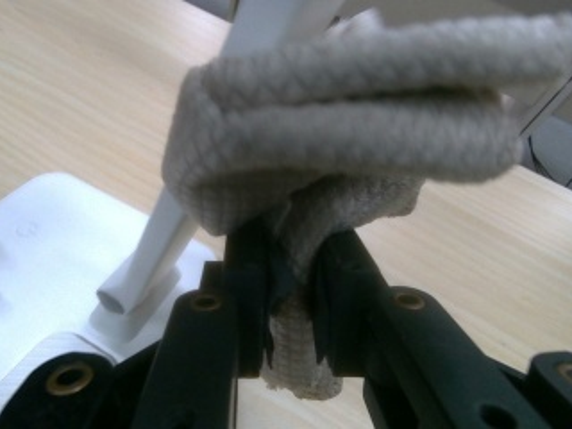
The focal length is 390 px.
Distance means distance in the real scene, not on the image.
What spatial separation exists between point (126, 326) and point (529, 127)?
1635mm

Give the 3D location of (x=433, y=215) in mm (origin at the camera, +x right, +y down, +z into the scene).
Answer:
(115, 1, 317)

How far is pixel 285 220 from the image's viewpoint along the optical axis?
0.295ft

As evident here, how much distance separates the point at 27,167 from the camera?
0.753 feet

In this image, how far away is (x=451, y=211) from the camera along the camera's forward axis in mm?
328

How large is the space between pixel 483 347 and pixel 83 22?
0.429m

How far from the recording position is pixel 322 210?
86mm

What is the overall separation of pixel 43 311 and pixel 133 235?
5.7 cm

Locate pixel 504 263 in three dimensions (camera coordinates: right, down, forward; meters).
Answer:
(0.162, 0.037, 0.304)

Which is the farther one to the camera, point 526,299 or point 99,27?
point 99,27

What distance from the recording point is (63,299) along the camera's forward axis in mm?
168

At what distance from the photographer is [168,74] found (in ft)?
1.120

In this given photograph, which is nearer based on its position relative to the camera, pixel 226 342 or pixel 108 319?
pixel 226 342

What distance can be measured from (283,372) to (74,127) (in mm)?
246

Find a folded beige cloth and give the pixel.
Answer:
(354, 115)

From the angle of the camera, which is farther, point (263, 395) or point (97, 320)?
point (263, 395)

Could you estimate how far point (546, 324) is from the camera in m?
0.275

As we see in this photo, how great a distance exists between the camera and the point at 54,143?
0.814ft
